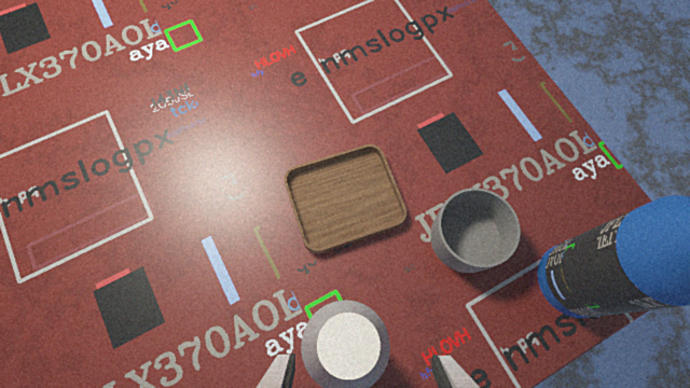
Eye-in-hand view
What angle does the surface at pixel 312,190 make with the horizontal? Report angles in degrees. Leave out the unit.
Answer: 0
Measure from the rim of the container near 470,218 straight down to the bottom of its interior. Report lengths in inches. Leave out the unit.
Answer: 1.4
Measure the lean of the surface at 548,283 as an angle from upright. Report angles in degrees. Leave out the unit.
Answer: 0
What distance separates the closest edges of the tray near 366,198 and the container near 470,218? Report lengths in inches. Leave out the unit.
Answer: 0.9
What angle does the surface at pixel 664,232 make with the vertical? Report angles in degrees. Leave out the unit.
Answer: 27
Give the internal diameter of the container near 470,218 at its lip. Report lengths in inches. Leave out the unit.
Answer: 2.4
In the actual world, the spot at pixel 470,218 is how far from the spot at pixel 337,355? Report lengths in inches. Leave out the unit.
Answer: 8.6
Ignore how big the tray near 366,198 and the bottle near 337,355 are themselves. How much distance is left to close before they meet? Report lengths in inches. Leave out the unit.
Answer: 2.0
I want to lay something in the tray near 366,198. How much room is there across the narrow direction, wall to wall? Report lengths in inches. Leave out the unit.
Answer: 3.0
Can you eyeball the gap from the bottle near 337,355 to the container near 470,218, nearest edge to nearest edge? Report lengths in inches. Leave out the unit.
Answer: 3.2
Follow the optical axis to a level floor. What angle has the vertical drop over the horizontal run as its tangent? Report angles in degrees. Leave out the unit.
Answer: 70
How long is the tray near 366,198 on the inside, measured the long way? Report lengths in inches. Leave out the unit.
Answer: 3.5
